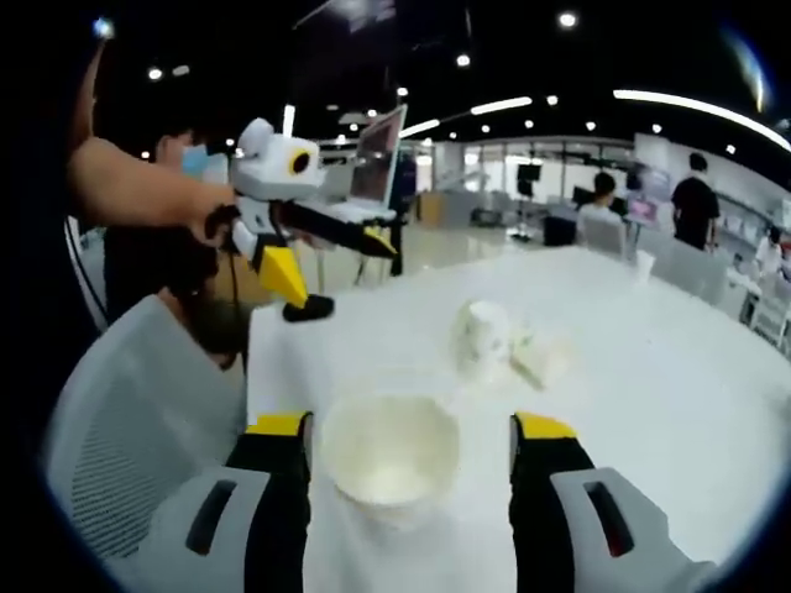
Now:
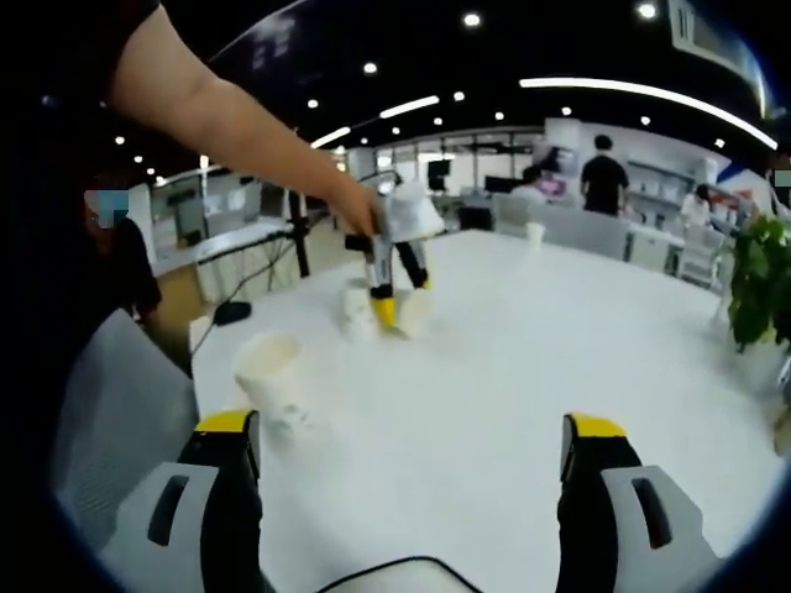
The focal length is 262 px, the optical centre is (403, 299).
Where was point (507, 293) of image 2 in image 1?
[624, 334]
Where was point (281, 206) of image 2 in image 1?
[384, 188]
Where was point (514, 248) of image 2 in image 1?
[619, 276]
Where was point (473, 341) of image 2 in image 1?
[600, 395]
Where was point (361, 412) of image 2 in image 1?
[477, 484]
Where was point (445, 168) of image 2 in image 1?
[535, 173]
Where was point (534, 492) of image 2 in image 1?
out of view
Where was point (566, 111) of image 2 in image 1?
[656, 129]
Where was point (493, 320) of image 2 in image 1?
[616, 369]
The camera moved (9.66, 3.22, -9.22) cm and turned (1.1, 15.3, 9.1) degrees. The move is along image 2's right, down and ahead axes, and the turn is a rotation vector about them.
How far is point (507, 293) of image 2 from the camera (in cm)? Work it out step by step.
Match in image 1: (624, 334)
Lens distortion: too large to triangulate
Depth by eye ≈ 60.4 cm
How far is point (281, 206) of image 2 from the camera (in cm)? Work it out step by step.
Match in image 1: (384, 188)
Lens distortion: too large to triangulate
Depth by eye ≈ 57.8 cm
